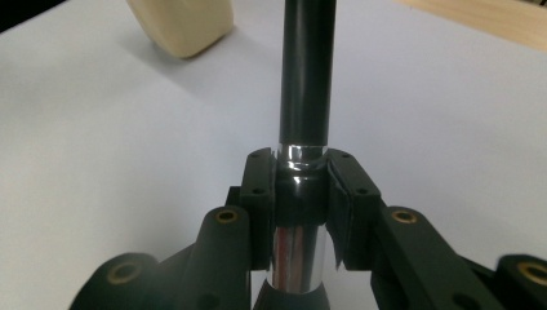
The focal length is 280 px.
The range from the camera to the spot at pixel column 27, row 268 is 7.6 in.
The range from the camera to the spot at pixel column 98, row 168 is 9.0 in.
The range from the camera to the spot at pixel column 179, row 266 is 2.5 in.
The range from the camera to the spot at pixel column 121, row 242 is 7.6 in.
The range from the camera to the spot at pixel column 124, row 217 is 8.0 in.
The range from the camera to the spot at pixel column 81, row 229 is 8.0 in.
